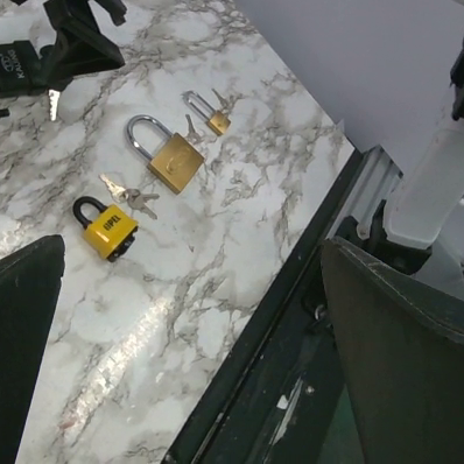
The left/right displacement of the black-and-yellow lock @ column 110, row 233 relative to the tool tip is 9.2cm to the left.
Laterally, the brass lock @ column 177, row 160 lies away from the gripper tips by 3.3cm to the left.
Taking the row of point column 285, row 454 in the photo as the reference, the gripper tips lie above it.
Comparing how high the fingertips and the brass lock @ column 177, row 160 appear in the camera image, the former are lower.
